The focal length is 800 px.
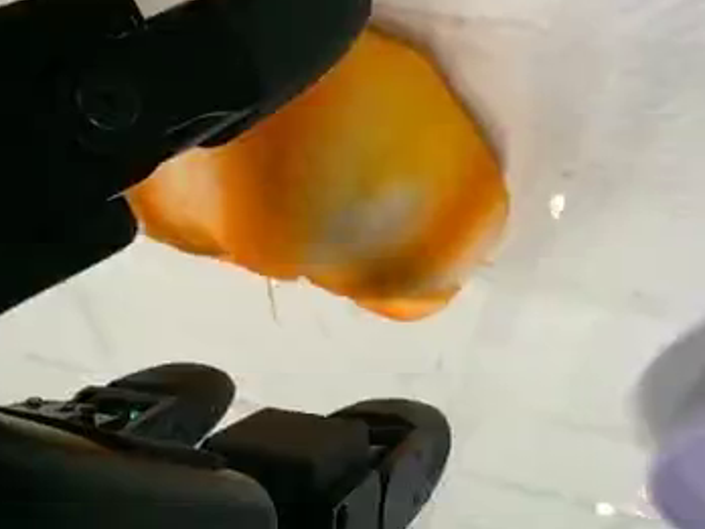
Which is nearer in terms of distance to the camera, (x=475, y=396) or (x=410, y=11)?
(x=410, y=11)

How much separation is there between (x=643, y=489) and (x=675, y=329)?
0.397 ft

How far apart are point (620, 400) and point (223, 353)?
0.16 m

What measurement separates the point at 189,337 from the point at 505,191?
0.574 ft

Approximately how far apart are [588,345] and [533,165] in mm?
82

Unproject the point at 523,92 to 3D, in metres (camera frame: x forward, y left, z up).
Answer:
(0.181, -0.037, 0.038)

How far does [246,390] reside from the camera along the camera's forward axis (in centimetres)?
35.7

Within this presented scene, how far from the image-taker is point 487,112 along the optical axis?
189mm

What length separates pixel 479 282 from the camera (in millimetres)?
244

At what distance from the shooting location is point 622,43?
16.5 cm

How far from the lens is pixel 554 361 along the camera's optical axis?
0.885 feet

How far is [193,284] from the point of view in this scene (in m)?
0.29

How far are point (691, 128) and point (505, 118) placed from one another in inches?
1.55

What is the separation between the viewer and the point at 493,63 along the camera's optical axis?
0.582ft

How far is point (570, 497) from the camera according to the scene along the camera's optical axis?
0.36 metres

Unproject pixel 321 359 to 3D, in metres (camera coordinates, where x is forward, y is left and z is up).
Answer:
(0.313, 0.013, -0.038)

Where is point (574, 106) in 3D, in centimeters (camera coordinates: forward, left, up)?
(18.1, -4.8, 3.5)

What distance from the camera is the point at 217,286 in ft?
0.95

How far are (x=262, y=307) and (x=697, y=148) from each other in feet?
0.53
